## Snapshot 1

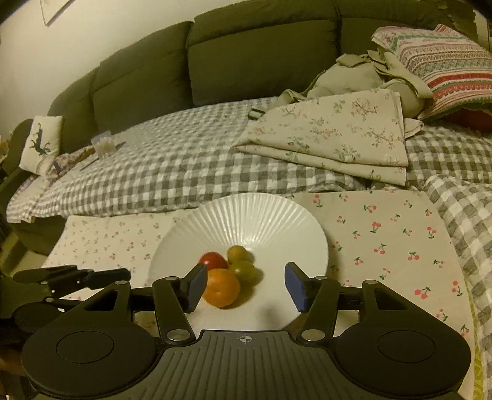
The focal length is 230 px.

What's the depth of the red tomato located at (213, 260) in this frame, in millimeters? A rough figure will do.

258 mm

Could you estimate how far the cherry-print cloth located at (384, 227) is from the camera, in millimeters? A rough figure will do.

255 mm

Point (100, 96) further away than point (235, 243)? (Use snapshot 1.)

yes

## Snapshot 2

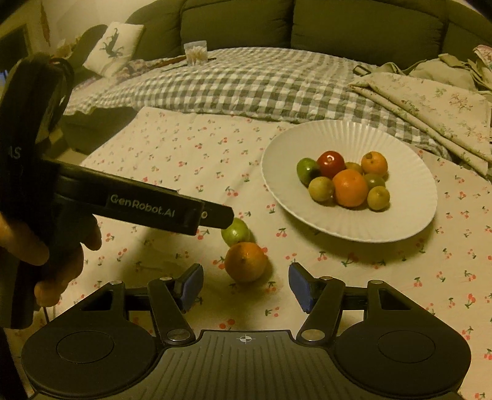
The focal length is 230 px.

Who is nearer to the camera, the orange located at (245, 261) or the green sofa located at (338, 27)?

the orange

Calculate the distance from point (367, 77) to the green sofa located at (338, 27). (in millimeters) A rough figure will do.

438 mm

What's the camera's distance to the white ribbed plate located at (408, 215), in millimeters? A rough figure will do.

196 mm

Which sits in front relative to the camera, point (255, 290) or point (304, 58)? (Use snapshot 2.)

point (255, 290)

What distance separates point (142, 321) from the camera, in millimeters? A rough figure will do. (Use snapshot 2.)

169 mm

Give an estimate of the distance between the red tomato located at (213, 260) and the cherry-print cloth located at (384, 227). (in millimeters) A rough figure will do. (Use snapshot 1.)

217 mm

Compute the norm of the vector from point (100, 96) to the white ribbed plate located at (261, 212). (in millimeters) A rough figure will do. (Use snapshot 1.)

1131 mm

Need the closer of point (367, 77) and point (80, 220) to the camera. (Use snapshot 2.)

point (80, 220)

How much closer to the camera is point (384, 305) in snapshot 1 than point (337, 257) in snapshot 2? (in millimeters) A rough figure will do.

137 mm

